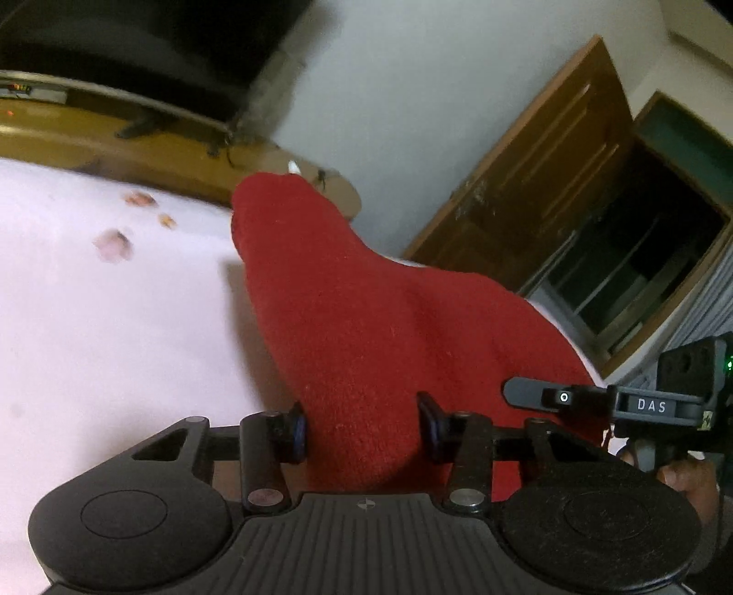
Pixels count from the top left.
[request] What's the range from the camera to pixel <152, 551>?
Options: 2.4 cm | 4.1 cm
[reply] 4.1 cm
[request] Camera distance of pixel <267, 104>?
Options: 25.6 cm | 15.0 cm | 43.5 cm | 74.1 cm
[reply] 74.1 cm
[request] Camera distance of the brown wooden door at pixel <541, 174>?
Options: 210.0 cm | 134.2 cm
[reply] 134.2 cm
